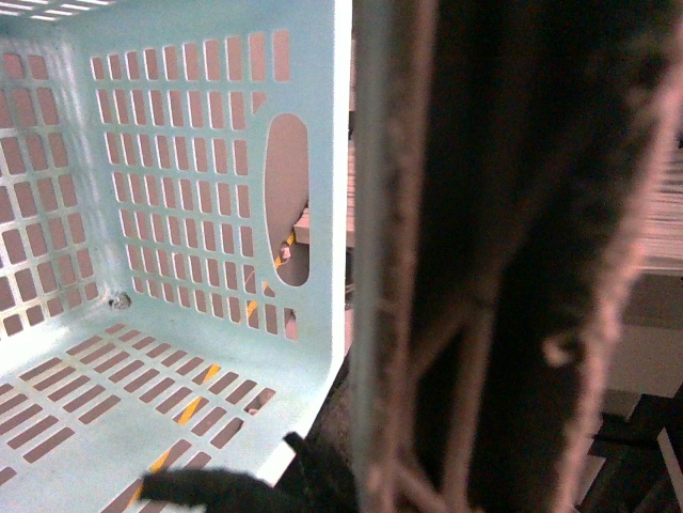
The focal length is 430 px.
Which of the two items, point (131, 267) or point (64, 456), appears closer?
point (64, 456)

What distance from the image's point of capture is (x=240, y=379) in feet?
0.93

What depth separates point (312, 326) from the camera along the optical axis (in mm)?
274

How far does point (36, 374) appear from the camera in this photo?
28.2 cm

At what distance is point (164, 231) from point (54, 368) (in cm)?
11.8

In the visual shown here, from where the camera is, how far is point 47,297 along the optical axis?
29.7 centimetres

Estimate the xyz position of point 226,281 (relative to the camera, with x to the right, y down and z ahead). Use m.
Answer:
(-0.081, 0.014, 0.301)

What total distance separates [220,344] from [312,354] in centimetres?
7.2

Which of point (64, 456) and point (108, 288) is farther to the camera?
point (108, 288)

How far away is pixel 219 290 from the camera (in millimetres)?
301

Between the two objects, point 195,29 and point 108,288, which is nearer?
point 195,29

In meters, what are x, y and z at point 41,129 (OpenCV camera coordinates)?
(-0.194, -0.085, 0.272)

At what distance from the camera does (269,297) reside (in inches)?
10.90

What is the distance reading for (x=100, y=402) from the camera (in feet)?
0.86

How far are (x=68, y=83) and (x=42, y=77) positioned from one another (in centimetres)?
1.4

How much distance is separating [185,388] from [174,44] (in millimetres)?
210

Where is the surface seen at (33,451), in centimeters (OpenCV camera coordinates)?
(-17.0, 10.4, 23.3)

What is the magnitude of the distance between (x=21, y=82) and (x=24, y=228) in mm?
90

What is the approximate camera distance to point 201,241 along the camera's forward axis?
294 millimetres

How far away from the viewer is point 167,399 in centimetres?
26.8

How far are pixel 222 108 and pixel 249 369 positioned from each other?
0.17 m
